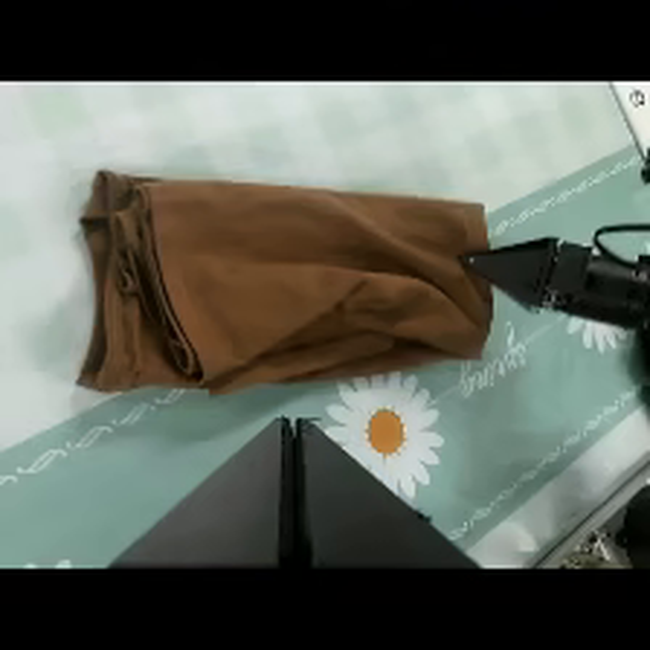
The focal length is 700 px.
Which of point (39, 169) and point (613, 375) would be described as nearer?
point (39, 169)

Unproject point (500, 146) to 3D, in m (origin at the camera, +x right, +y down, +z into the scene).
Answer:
(0.207, -0.199, 0.727)

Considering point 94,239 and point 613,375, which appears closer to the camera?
point 94,239

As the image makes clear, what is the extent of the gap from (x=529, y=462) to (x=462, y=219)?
25.2 cm

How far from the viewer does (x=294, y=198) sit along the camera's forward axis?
1.778ft

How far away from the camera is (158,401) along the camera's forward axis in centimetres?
51.4

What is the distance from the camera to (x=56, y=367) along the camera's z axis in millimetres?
485

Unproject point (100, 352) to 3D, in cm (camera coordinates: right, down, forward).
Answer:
(-14.5, 1.1, 49.8)

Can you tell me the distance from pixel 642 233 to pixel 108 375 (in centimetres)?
64.5

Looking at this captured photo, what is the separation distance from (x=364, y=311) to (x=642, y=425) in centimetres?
39.3

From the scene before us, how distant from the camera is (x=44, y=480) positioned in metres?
0.469

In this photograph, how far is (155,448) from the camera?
50.7 cm

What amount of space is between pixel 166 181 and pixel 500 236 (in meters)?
0.353

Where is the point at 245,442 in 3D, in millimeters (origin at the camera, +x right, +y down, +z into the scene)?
(-44, 82, 541)

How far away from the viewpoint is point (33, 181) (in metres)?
0.498

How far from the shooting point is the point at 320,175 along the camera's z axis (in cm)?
61.4

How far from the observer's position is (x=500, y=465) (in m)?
0.656

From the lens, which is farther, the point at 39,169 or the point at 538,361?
the point at 538,361

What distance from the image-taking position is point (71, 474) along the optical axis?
0.477m

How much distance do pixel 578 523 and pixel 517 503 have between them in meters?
0.079

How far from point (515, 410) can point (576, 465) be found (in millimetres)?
93
